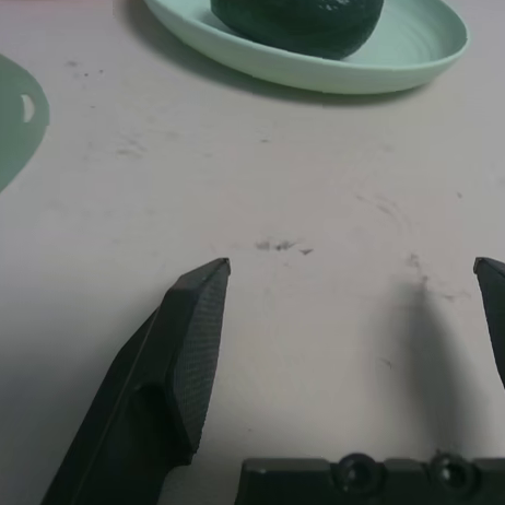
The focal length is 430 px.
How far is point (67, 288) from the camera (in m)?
0.123
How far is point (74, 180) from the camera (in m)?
0.148
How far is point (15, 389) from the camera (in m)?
0.104
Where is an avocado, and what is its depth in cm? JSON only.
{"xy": [298, 15], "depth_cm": 19.3}
